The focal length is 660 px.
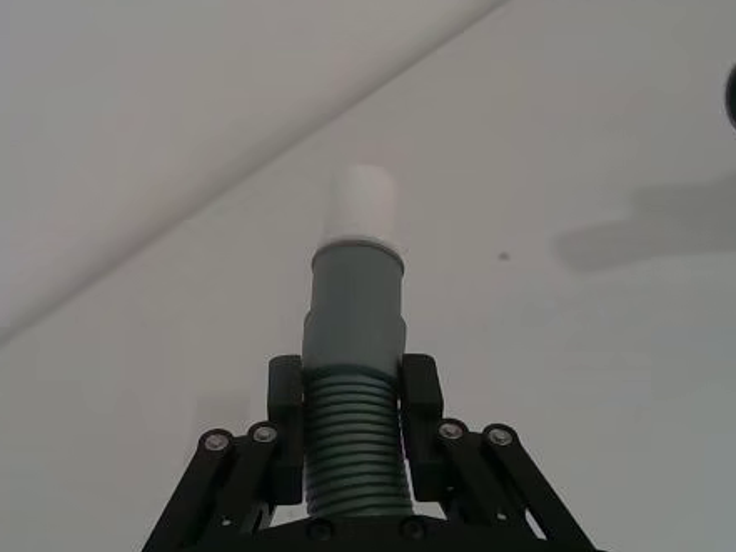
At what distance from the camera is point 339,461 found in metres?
0.14

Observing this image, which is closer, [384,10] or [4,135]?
[4,135]

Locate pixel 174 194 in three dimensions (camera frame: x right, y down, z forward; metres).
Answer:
(-0.118, -0.050, 0.395)

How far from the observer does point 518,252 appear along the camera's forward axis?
1.104ft

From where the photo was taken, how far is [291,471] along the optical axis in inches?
5.44

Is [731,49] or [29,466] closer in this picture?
[29,466]

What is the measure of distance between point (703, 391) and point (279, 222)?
0.23m

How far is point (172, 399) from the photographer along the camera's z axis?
314 mm

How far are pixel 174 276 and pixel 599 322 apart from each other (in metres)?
0.22

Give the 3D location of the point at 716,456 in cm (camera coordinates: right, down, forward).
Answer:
(13.2, 6.9, 25.3)

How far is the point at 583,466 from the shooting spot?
25.9cm

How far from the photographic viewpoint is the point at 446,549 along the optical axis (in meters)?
0.10

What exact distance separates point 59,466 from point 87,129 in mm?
170

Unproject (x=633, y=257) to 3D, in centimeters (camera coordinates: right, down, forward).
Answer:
(12.8, -0.9, 32.5)

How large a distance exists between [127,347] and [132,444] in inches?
2.22

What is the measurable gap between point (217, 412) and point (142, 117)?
0.17m

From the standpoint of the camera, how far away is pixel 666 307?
0.994 ft

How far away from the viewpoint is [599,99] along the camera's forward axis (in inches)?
15.80

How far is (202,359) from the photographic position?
32.6 centimetres

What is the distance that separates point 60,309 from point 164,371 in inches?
3.24

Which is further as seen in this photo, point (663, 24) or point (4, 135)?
point (663, 24)
